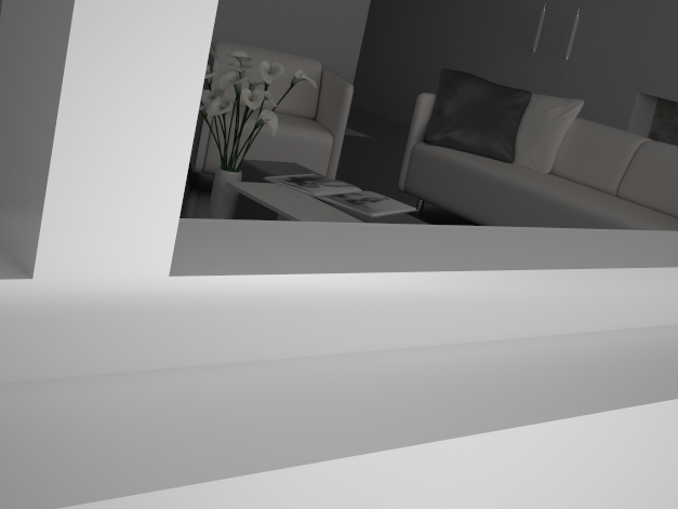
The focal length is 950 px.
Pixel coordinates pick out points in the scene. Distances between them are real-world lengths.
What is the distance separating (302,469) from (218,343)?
0.57m

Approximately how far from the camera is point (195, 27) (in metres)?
0.52

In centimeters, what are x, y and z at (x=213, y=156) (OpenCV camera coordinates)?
(-65, -51, 497)

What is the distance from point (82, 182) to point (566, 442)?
110cm

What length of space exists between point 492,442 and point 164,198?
90 cm

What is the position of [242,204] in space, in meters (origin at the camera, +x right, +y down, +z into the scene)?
(-0.42, -0.22, 4.21)

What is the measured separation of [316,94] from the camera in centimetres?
557

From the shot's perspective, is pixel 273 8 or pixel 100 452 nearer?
pixel 100 452

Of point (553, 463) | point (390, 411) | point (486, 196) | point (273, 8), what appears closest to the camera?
point (390, 411)

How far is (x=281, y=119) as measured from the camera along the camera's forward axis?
5208 millimetres

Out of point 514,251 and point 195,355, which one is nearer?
point 195,355

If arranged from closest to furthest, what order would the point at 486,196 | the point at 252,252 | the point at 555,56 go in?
1. the point at 252,252
2. the point at 486,196
3. the point at 555,56

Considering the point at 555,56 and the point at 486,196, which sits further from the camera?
the point at 555,56

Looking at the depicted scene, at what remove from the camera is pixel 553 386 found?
694 mm

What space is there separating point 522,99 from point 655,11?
220cm

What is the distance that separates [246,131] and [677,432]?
142 inches

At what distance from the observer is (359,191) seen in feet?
13.1

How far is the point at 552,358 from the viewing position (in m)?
0.75

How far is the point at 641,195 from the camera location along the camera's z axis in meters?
4.99

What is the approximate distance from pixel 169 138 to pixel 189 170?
4816 millimetres

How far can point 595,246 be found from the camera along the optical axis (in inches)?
35.7

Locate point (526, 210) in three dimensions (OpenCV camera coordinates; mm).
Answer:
(970, -230, 4891)

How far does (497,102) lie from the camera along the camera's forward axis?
18.0 ft
